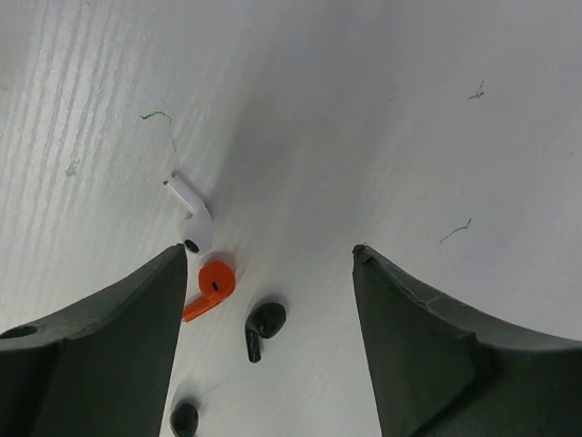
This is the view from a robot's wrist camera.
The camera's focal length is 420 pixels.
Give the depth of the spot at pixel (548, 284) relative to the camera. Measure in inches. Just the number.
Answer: 8.1
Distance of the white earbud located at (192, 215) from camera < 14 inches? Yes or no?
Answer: Yes.
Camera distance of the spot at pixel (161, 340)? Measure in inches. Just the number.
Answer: 4.5
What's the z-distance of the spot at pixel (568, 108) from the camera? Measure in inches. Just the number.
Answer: 6.8
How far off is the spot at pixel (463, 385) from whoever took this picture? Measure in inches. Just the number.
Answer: 2.6
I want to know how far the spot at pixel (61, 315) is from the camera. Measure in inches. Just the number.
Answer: 3.3
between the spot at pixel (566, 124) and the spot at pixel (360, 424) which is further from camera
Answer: spot at pixel (360, 424)
